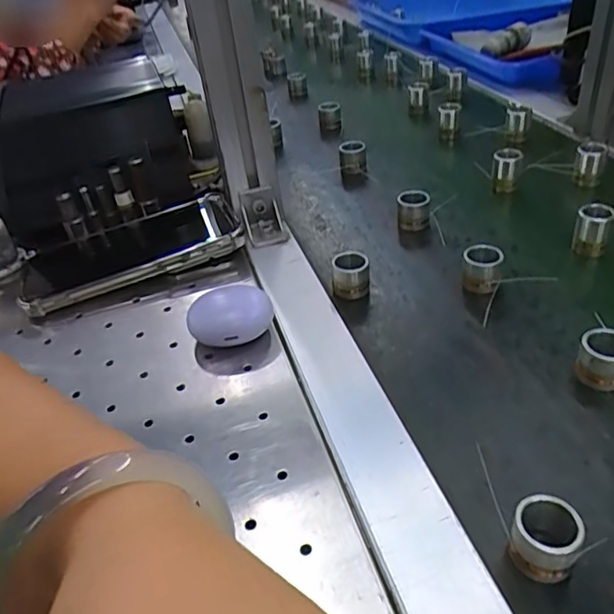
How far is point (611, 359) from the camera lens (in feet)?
0.954

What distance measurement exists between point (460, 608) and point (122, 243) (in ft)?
1.287

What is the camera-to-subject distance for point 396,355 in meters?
0.338

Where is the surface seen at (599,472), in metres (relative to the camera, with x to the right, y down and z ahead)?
(0.134, 0.076, 0.261)

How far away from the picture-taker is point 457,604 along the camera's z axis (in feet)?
0.709

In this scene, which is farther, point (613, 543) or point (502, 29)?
point (502, 29)

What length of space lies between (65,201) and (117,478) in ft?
1.192

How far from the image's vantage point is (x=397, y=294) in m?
0.382

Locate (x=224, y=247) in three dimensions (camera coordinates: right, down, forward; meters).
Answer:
(-0.062, -0.045, 0.426)

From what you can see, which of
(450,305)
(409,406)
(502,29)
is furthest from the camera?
(502,29)

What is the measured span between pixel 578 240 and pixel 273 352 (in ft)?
0.732

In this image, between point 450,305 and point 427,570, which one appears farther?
point 450,305

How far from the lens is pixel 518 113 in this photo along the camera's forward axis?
20.61 inches

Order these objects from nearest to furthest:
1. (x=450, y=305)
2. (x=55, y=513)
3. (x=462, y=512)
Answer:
(x=55, y=513) < (x=462, y=512) < (x=450, y=305)

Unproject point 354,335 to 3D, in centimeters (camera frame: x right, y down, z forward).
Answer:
(3.0, 1.8, 36.2)

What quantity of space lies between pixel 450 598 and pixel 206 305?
8.52 inches

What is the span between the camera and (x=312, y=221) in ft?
1.518

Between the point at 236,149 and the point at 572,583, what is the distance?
338mm

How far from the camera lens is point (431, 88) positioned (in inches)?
24.08

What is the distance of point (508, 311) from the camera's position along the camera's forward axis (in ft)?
1.170

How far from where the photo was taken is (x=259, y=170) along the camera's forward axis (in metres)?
0.436

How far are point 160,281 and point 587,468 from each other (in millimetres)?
302

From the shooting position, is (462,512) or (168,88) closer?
(462,512)
